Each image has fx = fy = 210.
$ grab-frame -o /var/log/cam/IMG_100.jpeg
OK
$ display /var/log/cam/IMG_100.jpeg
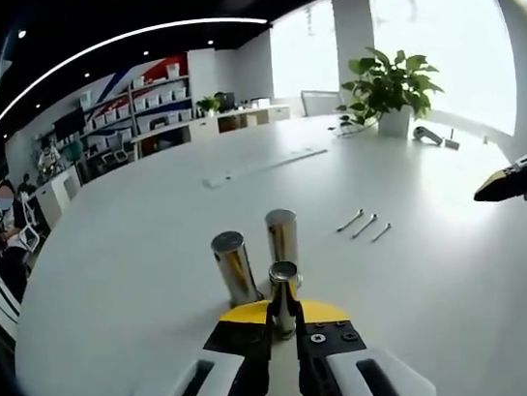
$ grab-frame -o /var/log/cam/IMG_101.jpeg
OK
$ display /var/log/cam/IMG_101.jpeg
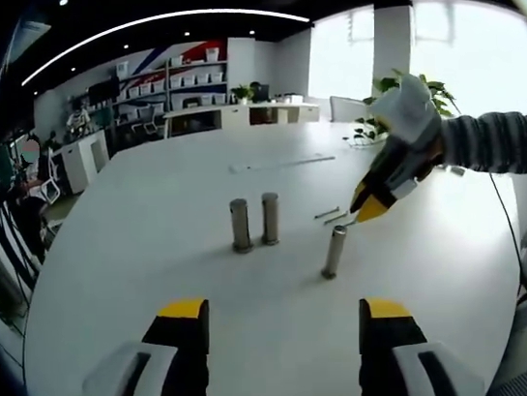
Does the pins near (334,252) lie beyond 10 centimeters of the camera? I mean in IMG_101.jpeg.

Yes

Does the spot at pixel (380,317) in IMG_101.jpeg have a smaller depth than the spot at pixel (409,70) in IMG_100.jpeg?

Yes

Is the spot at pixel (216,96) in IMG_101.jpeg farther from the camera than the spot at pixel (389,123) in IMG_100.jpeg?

Yes

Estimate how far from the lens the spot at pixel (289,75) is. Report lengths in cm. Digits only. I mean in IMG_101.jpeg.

442.2

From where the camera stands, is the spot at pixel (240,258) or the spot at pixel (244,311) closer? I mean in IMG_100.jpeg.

spot at pixel (244,311)

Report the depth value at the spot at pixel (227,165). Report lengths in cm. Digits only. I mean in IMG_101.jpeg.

50.5

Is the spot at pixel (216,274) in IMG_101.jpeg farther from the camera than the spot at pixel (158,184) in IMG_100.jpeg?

No

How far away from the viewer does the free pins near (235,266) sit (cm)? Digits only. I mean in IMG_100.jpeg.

11.3

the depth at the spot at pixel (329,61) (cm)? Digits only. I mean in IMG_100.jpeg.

256.9

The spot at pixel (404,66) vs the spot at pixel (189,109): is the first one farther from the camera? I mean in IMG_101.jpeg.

No

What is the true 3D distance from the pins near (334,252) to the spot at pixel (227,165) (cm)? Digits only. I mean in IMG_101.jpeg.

38.1

